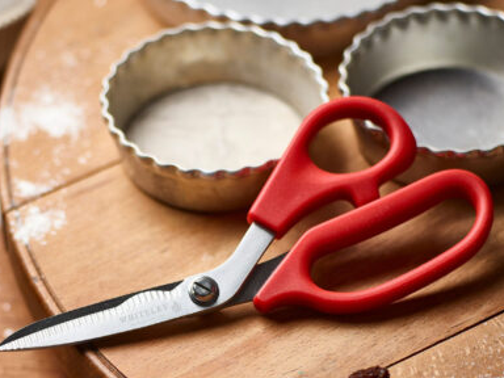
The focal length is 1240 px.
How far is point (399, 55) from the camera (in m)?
0.562
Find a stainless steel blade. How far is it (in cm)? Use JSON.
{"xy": [145, 303], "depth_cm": 47.9}
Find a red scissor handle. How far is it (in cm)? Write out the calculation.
Position in the image: (369, 226)
Edge pixels: (253, 302), (490, 194)
Size in pixels = sqrt((490 - 253)^2 + (302 - 194)^2) = 260 px
Real size: about 10.1 cm
Distance from the camera = focal length * real size / size in pixels = 1240 * 10.1 / 260 = 48.2 cm
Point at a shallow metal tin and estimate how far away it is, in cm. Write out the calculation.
Position in the image: (198, 70)
Edge pixels: (122, 164), (293, 43)
Size in pixels = sqrt((293 - 122)^2 + (164 - 43)^2) = 209 px
Real size: about 9.3 cm
Distance from the camera = focal length * real size / size in pixels = 1240 * 9.3 / 209 = 55.2 cm
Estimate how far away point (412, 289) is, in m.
0.474
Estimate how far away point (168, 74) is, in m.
0.561
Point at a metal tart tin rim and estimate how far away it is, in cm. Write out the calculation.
Position in the image: (200, 28)
Edge pixels: (110, 130), (307, 54)
Size in pixels = sqrt((307 - 110)^2 + (130 - 54)^2) = 211 px
Real size: about 9.0 cm
Distance from the camera = focal length * real size / size in pixels = 1240 * 9.0 / 211 = 52.9 cm
